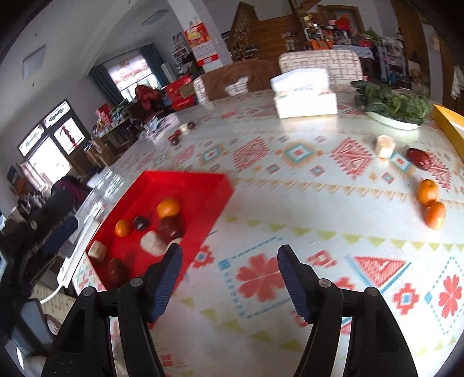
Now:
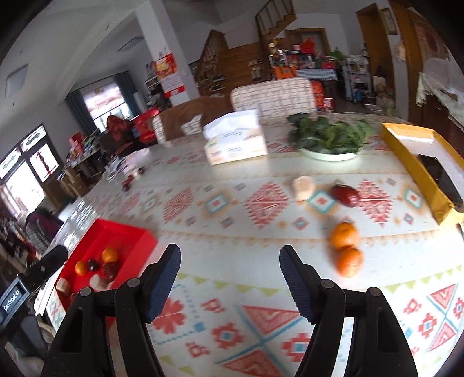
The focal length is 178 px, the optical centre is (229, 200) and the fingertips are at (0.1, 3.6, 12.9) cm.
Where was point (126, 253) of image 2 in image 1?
[192, 205]
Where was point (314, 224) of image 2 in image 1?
[399, 180]
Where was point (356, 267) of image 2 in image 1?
[441, 220]
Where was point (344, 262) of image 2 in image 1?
[432, 215]
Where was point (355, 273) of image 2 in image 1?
[440, 225]
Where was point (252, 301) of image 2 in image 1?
[362, 251]
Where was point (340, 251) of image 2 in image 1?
[426, 206]
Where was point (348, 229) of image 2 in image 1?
[432, 185]
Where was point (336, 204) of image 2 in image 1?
[412, 165]
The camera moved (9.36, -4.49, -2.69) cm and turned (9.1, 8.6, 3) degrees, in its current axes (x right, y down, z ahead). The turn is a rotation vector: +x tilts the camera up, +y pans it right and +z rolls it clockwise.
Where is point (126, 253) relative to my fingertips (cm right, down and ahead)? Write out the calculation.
In image 1: (192, 205)
Lens distortion: too large to triangulate
Depth by eye ~ 29.1 cm
Right of the camera ~ -19.7 cm
Down from the camera ~ 10.3 cm
Offset = (right, down, depth) - fingertips = (-19.7, 10.3, 29.1) - (0.1, 3.6, 12.9) = (-19.8, 6.7, 16.2) cm
If I closed now, would that point be between the fingertips? no
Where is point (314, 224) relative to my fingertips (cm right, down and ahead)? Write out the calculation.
In image 1: (399, 180)
Lens distortion: too large to triangulate
Depth by eye ~ 22.7 cm
Right of the camera ~ 11.9 cm
Down from the camera ~ 3.3 cm
Offset = (right, down, depth) - fingertips = (11.9, 3.3, 22.7) - (0.1, 3.6, 12.9) = (11.8, -0.3, 9.8) cm
If I closed now, would that point be between the fingertips? no
